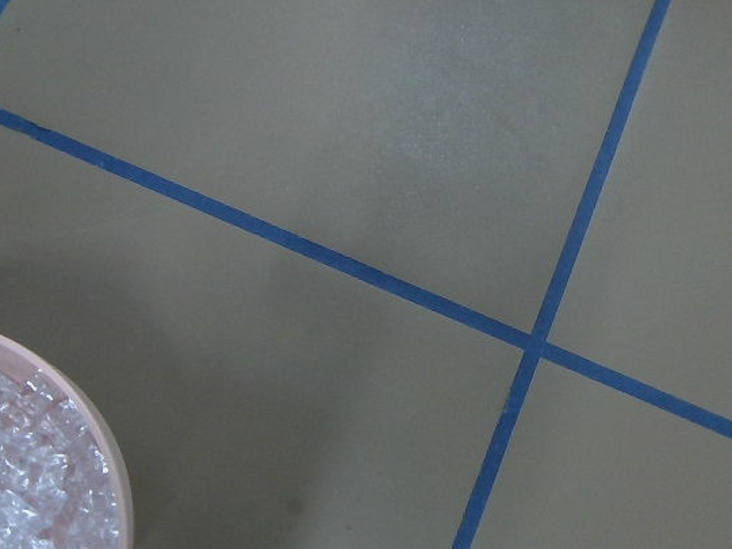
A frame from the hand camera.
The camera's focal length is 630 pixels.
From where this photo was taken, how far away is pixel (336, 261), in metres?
0.383 m
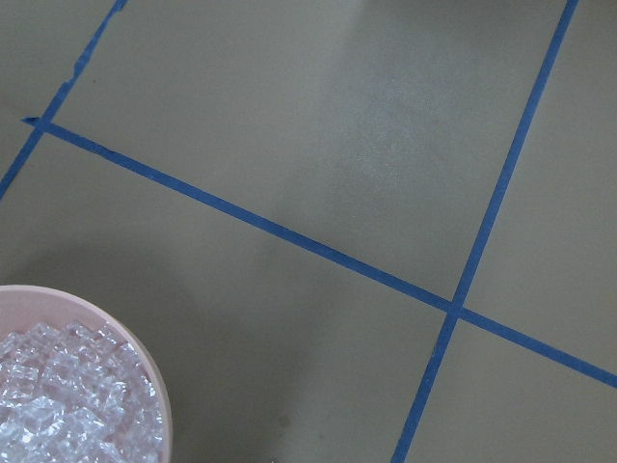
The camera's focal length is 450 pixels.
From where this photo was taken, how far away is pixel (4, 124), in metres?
0.402 m
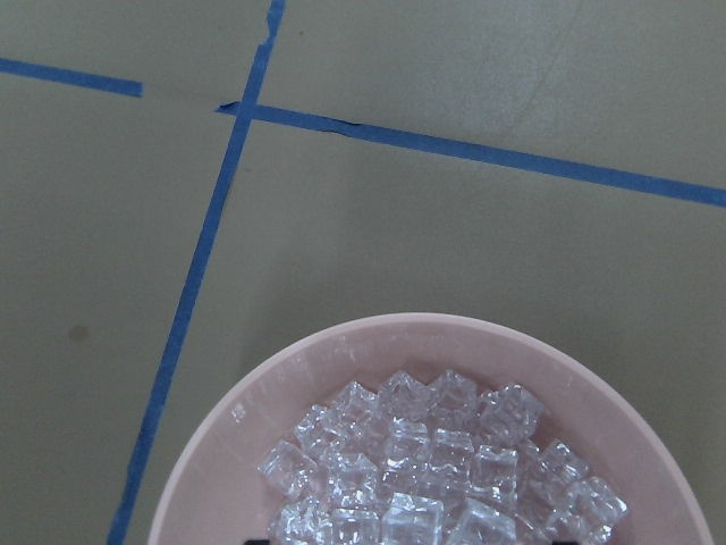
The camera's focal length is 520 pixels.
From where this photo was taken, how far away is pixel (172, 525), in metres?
0.199 m
